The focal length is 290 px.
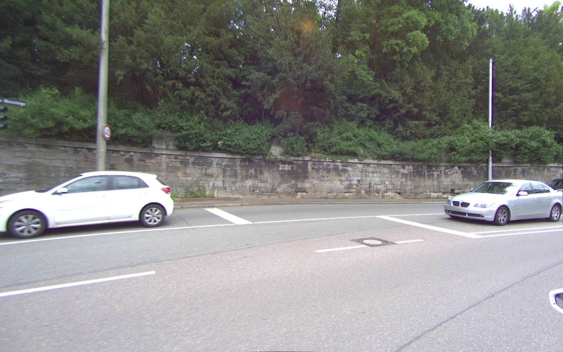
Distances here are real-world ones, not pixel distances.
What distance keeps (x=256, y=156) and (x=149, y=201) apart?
793cm

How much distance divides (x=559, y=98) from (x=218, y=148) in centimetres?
2493

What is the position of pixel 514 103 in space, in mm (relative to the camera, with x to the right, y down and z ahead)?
(15543, -4858, 19479)

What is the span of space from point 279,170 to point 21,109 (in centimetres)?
1075

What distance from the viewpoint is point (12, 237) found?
6385 mm

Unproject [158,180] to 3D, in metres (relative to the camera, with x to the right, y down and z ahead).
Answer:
(-4.02, 0.07, 9.24)

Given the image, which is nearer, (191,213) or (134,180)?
(134,180)

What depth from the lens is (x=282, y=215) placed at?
10.0m

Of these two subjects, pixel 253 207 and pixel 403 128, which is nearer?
pixel 253 207

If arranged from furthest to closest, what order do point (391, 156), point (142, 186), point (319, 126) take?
point (391, 156), point (319, 126), point (142, 186)

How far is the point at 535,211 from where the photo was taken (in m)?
10.2

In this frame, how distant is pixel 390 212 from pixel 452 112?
11.1 metres

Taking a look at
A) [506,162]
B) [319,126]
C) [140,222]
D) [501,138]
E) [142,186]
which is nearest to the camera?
[140,222]

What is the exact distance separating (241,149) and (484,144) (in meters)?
15.5

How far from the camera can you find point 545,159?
68.1 feet

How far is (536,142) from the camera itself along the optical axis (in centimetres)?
1946

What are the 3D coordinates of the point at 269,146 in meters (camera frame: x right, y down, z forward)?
(-0.76, -1.62, 15.49)

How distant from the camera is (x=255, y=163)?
50.2ft

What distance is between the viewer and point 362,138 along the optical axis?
55.4 ft

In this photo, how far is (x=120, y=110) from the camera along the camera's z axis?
13.1 metres

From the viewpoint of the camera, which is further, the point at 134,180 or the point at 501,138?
the point at 501,138

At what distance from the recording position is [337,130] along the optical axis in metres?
17.0

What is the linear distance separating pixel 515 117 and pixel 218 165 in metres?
23.9
